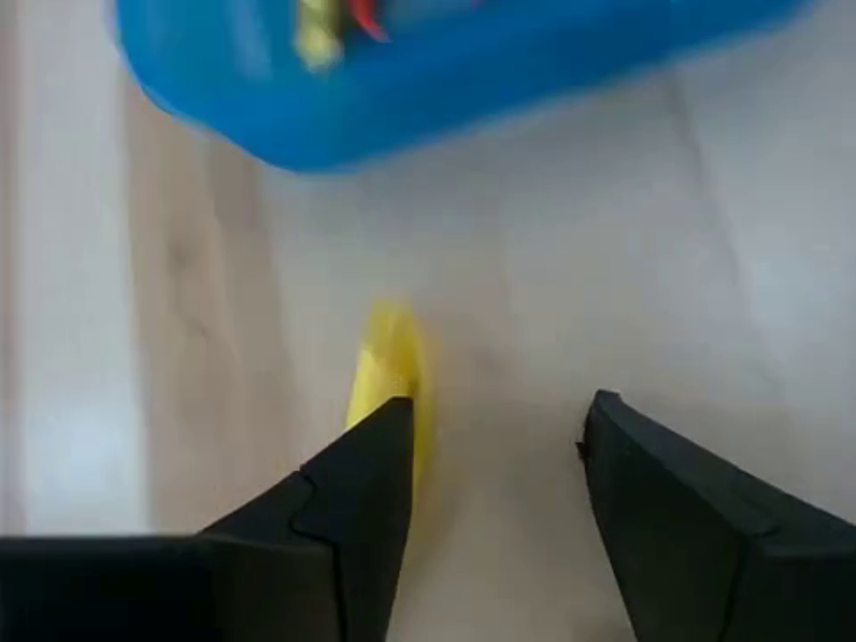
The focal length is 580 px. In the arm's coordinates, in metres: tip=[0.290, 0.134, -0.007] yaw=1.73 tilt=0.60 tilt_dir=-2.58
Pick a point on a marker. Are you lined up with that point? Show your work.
Marker: pixel (391, 364)
Where the gripper would land if it went straight down: (504, 422)
Offset right in the picture ≈ -0.021 m
Offset up in the picture ≈ 0.010 m
Picture right, in the arm's axes = (cos(yaw), sin(yaw)) = (cos(1.73), sin(1.73)) = (-0.159, 0.987)
Picture up, in the arm's axes = (-sin(yaw), cos(yaw)) = (-0.987, -0.159)
Move = offset right × picture right + offset up × picture up = -0.021 × (-0.159, 0.987) + 0.010 × (-0.987, -0.159) = (-0.007, -0.022) m
Target = tip + move = (0.290, 0.134) + (-0.007, -0.022) = (0.283, 0.112) m
Distance to move = √((-0.007)² + (-0.022)²) = 0.023 m
Lined up (within 0.02 m)? 0.023 ≥ 0.02, so no
